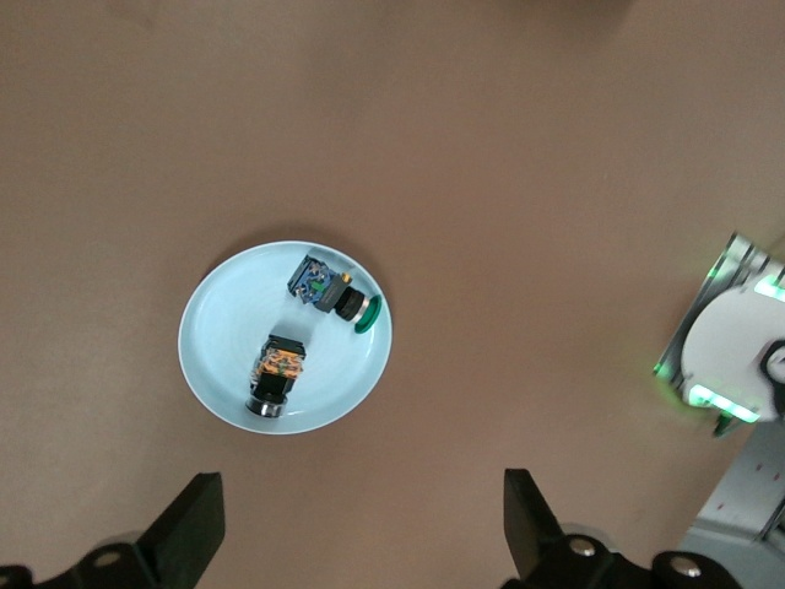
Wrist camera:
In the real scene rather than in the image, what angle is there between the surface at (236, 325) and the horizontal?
3 degrees
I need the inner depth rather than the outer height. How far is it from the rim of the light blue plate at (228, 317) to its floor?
1.6 cm
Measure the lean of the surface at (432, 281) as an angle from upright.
90 degrees
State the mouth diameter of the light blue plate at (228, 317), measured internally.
17.8 cm
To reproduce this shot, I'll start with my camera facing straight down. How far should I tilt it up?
25 degrees
